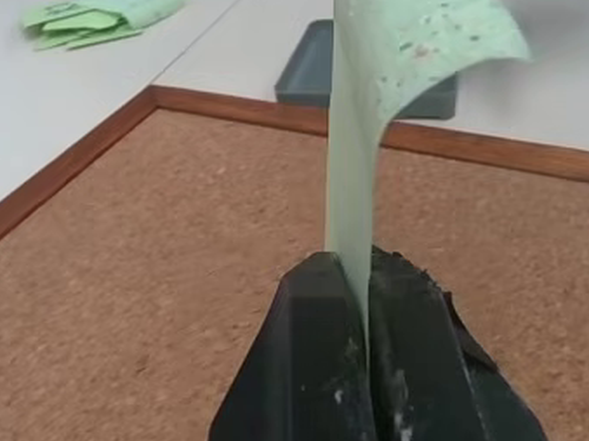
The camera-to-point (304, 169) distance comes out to 28.2 centimeters.
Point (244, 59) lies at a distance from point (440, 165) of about 17.4 centimeters.
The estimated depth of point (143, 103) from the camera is 34.7 centimeters.
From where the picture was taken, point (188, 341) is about 21.5 centimeters away.
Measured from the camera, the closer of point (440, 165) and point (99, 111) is point (440, 165).
